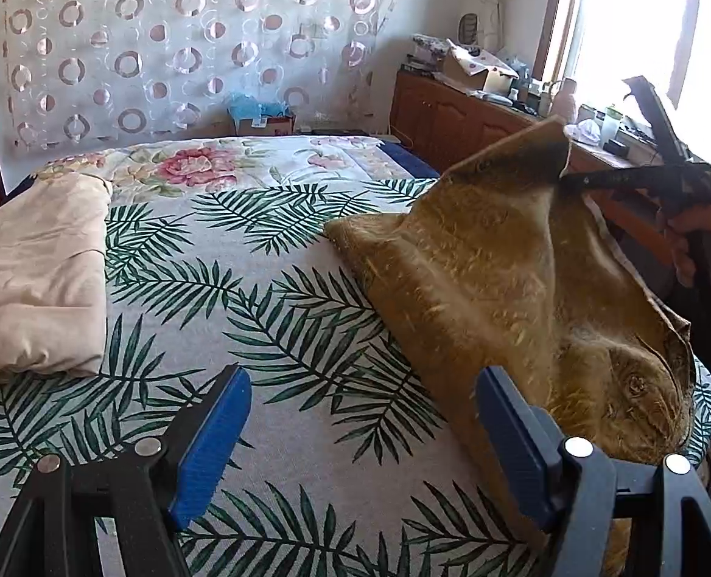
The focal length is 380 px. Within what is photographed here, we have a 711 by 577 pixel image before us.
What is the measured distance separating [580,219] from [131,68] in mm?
1940

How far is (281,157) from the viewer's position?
119.5cm

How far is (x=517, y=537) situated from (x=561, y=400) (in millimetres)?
93

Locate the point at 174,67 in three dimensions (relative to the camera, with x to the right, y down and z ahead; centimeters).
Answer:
(-89.9, -107.9, 145.7)

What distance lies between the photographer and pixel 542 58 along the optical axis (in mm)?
1460

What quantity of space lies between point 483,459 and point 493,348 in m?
0.066

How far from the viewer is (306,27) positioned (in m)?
1.597

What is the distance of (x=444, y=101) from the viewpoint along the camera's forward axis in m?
1.704

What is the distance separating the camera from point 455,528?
16.0cm

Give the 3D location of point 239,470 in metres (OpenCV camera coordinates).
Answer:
(-0.059, 0.094, 0.170)

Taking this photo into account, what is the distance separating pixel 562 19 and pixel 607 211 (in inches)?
43.18

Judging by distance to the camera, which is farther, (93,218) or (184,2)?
(184,2)

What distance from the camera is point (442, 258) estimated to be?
0.945 ft

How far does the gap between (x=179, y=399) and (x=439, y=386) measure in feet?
0.509

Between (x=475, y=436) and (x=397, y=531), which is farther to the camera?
(x=475, y=436)

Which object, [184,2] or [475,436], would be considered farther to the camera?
[184,2]

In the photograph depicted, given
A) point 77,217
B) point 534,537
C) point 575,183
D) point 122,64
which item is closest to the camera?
point 534,537

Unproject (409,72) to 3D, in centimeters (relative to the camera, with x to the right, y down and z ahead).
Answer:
(30.3, -122.9, 187.5)

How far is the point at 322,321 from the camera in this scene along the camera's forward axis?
262mm

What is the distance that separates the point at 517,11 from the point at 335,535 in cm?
224.9

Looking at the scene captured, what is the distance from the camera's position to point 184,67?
1485mm

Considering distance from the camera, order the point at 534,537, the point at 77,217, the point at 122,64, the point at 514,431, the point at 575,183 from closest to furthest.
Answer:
the point at 514,431 < the point at 534,537 < the point at 77,217 < the point at 575,183 < the point at 122,64

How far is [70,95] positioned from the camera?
1.259 m
